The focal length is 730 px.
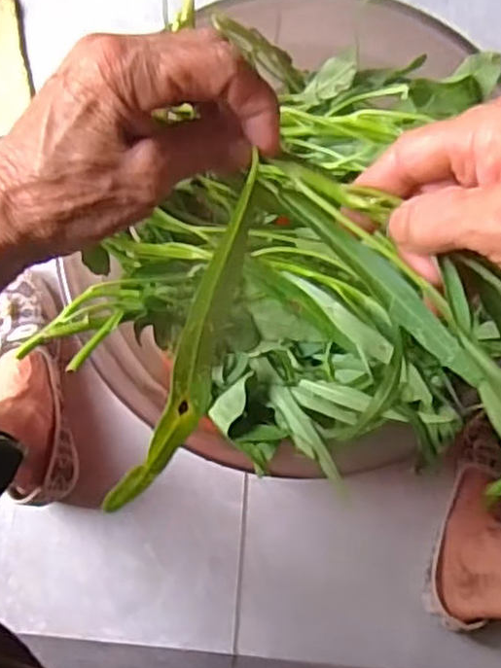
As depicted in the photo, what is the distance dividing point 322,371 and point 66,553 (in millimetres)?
340

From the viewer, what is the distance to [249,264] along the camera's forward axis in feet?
1.62

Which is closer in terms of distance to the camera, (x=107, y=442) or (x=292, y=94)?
(x=292, y=94)

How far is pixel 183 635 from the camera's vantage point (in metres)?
0.68

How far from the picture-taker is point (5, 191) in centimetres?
24.2

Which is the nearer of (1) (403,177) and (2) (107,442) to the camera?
(1) (403,177)

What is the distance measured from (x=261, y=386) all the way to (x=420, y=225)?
25.8 centimetres

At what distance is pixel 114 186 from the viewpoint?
24.7 centimetres

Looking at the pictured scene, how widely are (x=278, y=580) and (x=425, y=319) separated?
49.1 centimetres

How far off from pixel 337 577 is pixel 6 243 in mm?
547

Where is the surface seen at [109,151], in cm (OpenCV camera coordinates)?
(-4.8, -6.2, 24.3)

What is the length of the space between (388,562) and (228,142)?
1.722ft

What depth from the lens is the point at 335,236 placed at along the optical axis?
0.913ft

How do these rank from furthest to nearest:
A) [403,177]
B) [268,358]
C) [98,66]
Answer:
[268,358]
[403,177]
[98,66]

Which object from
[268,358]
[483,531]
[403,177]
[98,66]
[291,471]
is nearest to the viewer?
[98,66]

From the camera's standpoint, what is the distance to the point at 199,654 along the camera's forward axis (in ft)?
2.22

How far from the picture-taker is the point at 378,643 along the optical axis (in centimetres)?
69.0

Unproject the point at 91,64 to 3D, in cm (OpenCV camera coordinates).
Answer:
(-5.3, -8.9, 23.8)

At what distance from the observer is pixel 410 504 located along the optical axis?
69.2 centimetres

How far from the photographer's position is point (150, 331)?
47.8 cm

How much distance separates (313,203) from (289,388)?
0.739 ft

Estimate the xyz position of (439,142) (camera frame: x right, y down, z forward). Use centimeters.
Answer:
(6.5, -6.6, 25.6)
